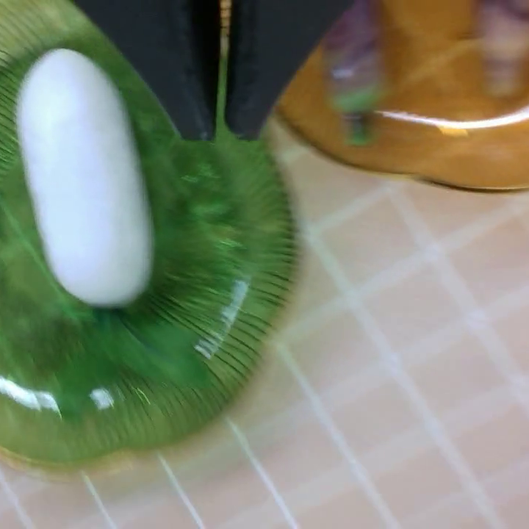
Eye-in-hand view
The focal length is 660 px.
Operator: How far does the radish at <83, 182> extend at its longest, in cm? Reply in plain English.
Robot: The longest visible dimension of the radish at <83, 182> is 12 cm.
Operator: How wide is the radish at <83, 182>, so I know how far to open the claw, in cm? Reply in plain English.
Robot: The width of the radish at <83, 182> is 5 cm.
